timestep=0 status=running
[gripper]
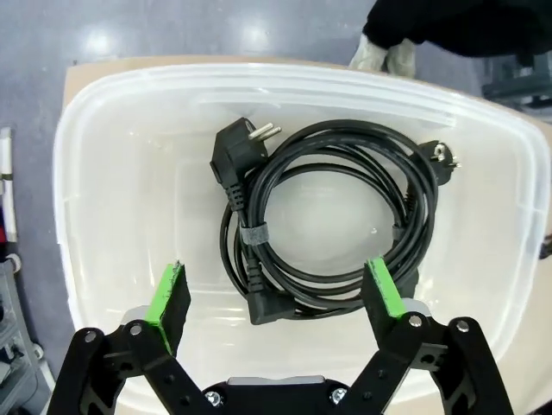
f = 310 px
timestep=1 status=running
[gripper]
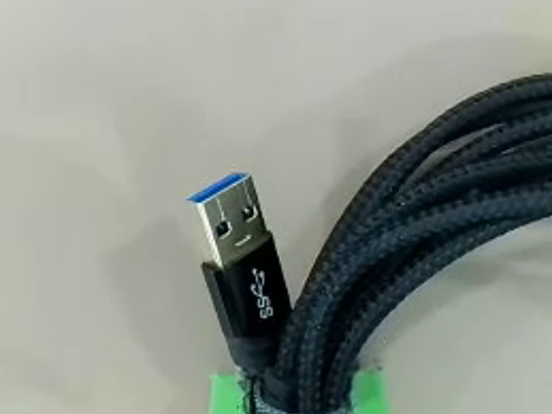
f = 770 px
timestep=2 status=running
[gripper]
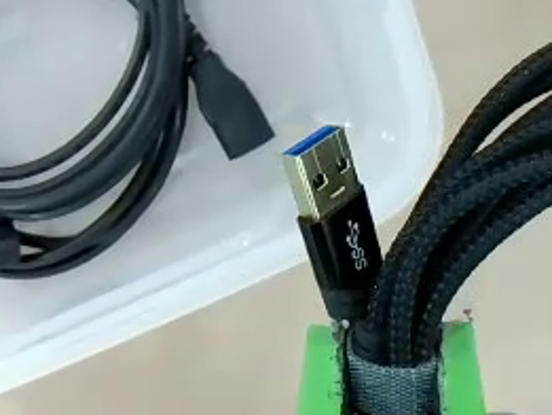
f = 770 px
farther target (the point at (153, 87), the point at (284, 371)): The point at (284, 371).
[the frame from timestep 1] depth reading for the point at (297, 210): 14.7 cm.
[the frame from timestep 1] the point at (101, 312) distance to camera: 15.1 cm.
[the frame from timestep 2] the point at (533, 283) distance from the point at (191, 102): 18.6 cm.
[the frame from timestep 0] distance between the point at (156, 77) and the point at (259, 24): 108.3 cm.
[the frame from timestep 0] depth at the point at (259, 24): 101.7 cm.
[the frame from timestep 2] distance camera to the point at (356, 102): 34.4 cm.
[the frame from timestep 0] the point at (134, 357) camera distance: 8.6 cm.
